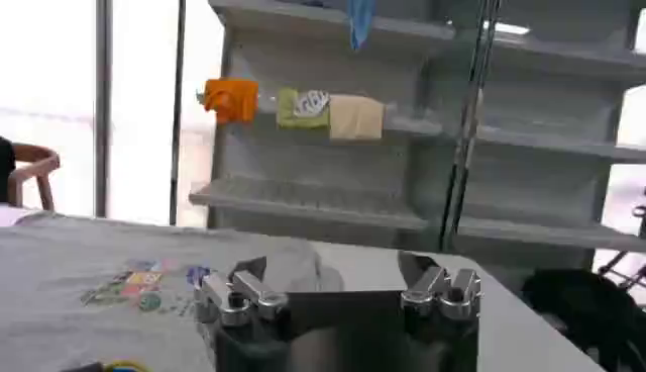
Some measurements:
In the depth comparison of the shirt at (101, 283) and point (474, 177), the closer one is the shirt at (101, 283).
When point (352, 21) and point (65, 37) are compared by distance to the camera, the closer is point (352, 21).
A straight line from the shirt at (101, 283) to point (417, 158) would be 1.4 metres long.
The vector from point (345, 166) to point (65, 37) has a length of 1.6 metres.
